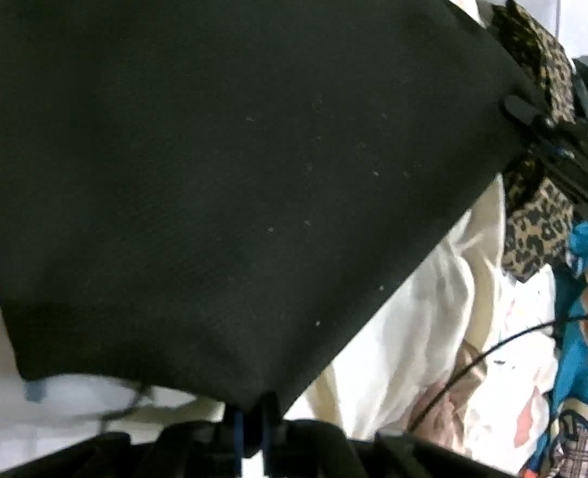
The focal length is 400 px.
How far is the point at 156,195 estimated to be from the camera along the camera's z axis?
137 mm

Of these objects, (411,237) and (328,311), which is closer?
(328,311)

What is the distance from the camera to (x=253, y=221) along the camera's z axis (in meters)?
0.15

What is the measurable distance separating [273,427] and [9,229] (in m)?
0.11

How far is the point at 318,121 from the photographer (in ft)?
0.56

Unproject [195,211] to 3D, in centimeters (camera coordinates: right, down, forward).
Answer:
(-3.6, -1.0, 14.3)

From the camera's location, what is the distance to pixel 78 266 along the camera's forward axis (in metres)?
0.12

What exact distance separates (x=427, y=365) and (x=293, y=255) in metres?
0.19

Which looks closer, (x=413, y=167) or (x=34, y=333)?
(x=34, y=333)

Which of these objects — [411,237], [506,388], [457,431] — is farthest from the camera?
[506,388]

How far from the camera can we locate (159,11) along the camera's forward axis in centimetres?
13.0

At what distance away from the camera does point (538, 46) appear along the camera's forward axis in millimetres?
374

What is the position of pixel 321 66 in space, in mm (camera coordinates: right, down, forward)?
(14, -79, 171)

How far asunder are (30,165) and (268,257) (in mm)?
96

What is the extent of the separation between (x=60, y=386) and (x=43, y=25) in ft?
0.47

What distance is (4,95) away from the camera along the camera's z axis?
0.357ft

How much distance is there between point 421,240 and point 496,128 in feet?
0.34

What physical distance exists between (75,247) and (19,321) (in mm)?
36

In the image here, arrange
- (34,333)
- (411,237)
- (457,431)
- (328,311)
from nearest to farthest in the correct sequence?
(34,333), (328,311), (411,237), (457,431)

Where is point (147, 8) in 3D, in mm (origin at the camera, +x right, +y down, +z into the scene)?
(-52, -91, 128)

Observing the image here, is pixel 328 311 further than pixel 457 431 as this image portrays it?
No

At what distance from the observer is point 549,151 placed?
0.24 meters

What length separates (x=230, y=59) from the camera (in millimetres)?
148
